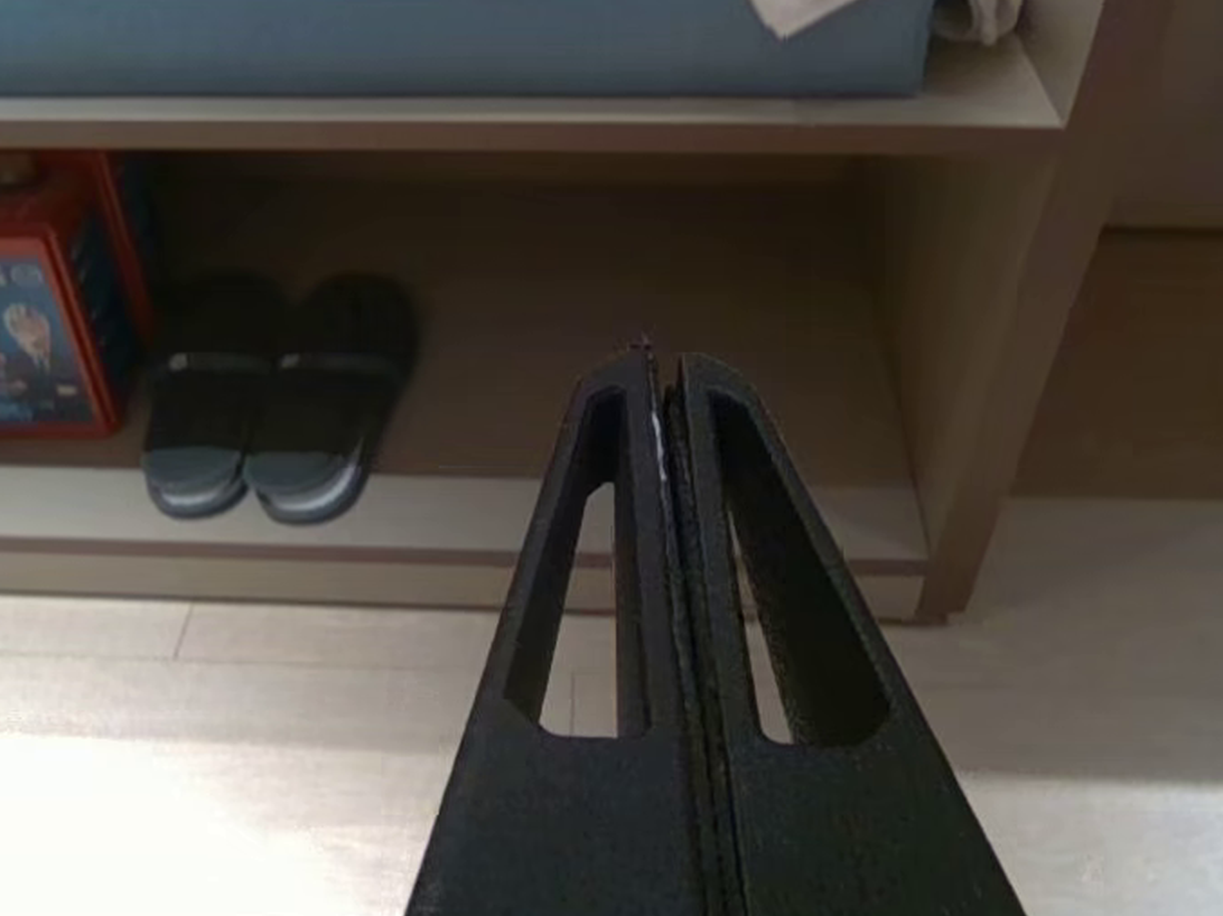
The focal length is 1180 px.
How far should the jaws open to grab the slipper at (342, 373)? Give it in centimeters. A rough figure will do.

About 10 centimeters across.

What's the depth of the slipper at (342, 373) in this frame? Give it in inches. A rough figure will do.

It's 38 inches away.

